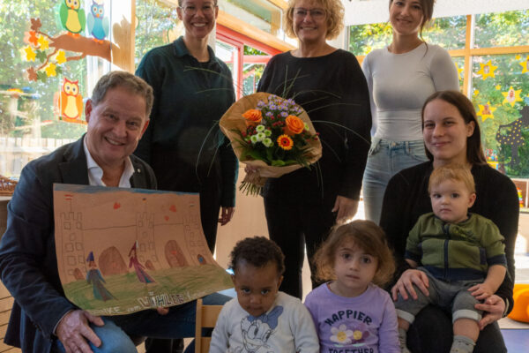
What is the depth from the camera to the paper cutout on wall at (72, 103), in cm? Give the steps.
Opposite edges: (69, 79), (70, 122)
Real size parallel to the image plane ≈ 30.0 cm
Apparent size = sqrt((70 - 69)^2 + (122 - 79)^2) = 43 px
Focal length ≈ 480 px
Depth = focal length * real size / apparent size = 480 * 30.0 / 43 = 334.9 cm
